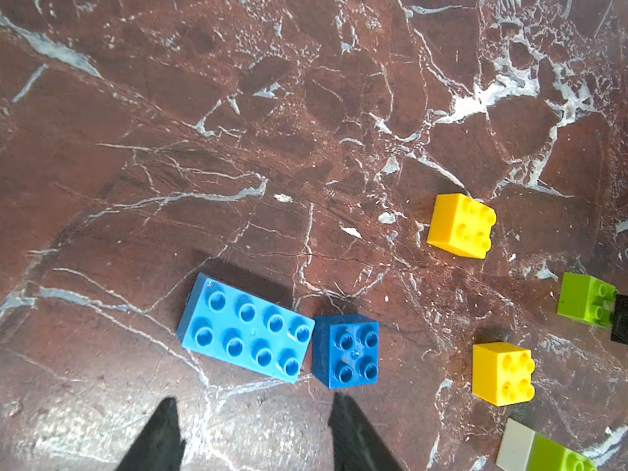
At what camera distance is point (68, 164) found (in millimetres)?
152

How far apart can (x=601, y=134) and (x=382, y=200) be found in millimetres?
239

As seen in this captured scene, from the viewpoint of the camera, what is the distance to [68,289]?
0.155m

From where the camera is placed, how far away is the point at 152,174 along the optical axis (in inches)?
6.73

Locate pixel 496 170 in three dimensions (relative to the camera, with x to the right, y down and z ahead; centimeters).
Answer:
(13.1, -4.6, 29.2)

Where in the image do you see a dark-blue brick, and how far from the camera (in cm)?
(347, 351), 20.5 cm

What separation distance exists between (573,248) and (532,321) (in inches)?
2.84

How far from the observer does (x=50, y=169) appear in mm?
148

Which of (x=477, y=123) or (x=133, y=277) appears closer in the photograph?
(x=133, y=277)

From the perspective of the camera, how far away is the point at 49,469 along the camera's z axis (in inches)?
6.11

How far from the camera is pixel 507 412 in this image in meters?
0.305

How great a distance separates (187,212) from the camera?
0.181 meters

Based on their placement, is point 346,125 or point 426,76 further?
point 426,76

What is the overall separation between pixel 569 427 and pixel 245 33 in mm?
374

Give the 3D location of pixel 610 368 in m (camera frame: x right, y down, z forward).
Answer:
(0.247, 0.103, 0.367)

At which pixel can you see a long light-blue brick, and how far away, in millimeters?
(245, 328), 179 millimeters

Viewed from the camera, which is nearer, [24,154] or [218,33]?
[24,154]

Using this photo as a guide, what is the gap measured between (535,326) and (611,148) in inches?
6.71

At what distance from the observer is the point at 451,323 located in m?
0.275
